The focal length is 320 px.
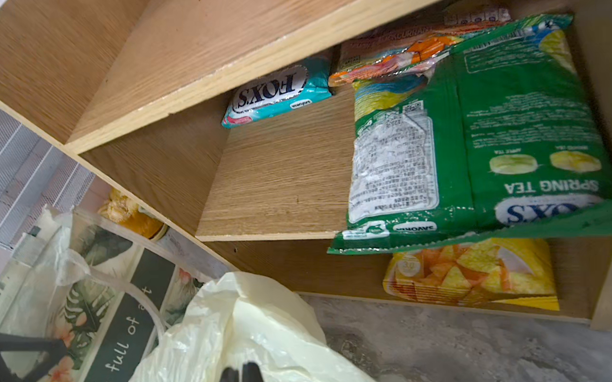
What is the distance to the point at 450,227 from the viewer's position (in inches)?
7.58

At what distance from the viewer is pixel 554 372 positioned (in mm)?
304

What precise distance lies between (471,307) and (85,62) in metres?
0.400

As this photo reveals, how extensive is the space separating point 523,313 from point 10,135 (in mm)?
853

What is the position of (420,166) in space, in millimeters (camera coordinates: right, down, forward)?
(63, -13, 205)

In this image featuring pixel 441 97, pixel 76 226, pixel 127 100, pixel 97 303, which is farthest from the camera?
pixel 97 303

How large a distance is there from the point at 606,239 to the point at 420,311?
0.176 meters

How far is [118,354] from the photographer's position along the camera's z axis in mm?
363

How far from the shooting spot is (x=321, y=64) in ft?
1.087

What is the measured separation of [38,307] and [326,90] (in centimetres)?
47.0

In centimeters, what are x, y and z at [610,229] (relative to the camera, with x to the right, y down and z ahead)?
(12.7, 1.6, 17.0)

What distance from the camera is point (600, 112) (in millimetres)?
206

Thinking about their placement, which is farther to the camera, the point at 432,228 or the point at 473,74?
the point at 473,74

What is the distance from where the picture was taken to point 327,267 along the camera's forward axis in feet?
1.359

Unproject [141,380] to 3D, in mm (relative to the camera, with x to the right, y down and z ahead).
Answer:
(-137, 149, 242)

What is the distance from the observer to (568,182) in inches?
7.01

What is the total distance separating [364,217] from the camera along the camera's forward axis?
215 millimetres

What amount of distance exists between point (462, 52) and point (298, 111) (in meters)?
0.149

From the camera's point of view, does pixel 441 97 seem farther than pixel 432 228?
Yes

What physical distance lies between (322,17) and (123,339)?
0.422 meters

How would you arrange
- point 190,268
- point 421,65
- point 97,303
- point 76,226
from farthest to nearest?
1. point 190,268
2. point 97,303
3. point 76,226
4. point 421,65

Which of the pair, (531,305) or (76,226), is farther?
(76,226)

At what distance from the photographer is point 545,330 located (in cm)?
32.1
